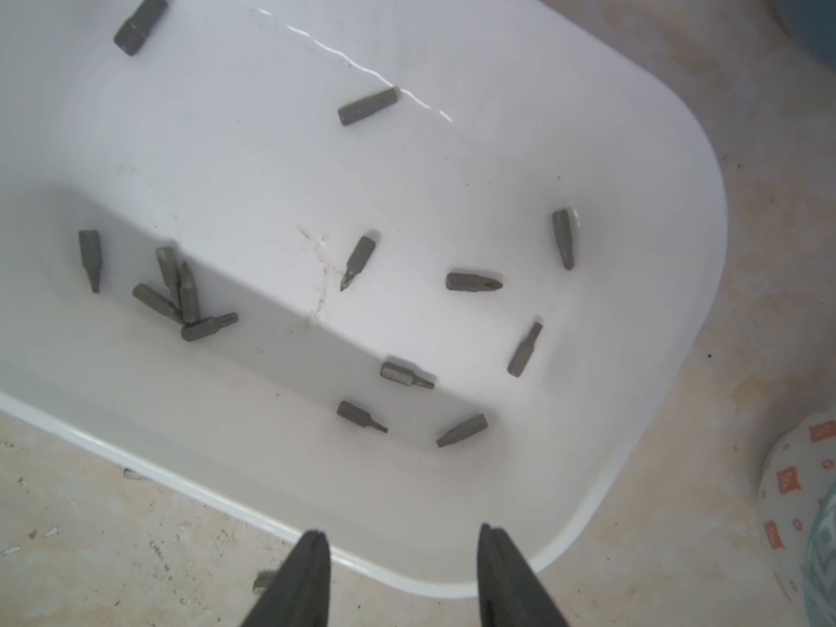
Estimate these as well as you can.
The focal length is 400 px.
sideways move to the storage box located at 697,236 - right by 8.7 cm
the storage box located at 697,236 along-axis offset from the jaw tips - 5.5 cm
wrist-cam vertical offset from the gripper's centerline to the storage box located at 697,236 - up by 5.0 cm
